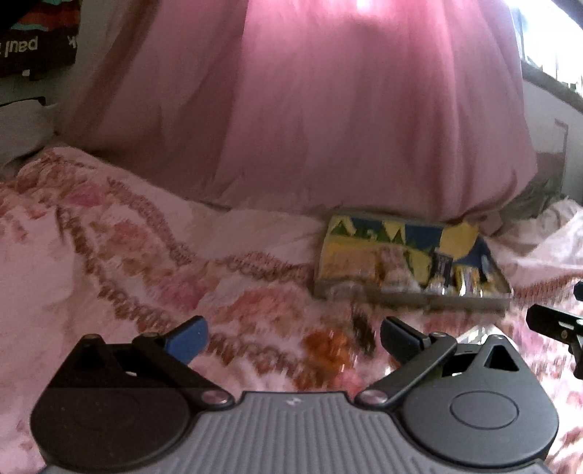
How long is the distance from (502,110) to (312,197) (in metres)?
0.587

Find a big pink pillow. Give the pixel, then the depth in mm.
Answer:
(328, 102), 628 mm

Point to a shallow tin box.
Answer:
(412, 295)

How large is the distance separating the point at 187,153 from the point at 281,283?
56.4 cm

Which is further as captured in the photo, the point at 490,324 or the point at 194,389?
the point at 490,324

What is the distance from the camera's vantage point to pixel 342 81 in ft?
1.972

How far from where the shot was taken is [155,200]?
48.8cm

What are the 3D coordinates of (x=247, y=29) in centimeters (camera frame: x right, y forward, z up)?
(-12.0, 50.4, 56.5)

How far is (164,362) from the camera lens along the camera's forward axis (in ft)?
0.245

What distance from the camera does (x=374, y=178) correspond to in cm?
67.2

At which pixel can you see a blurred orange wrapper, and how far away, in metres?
(328, 346), 0.312 metres

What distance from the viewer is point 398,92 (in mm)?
571

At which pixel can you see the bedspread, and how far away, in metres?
(109, 237), 0.363 metres

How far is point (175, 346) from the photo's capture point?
0.098 metres

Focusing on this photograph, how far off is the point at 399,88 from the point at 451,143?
0.196 meters

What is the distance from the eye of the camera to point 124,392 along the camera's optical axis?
0.054m

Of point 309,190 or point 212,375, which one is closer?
point 212,375

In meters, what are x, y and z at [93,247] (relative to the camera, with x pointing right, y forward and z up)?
(-0.312, 0.333, 0.008)

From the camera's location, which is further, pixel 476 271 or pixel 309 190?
pixel 309 190

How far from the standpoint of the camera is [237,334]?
0.345 m

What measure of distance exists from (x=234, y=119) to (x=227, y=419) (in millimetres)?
720
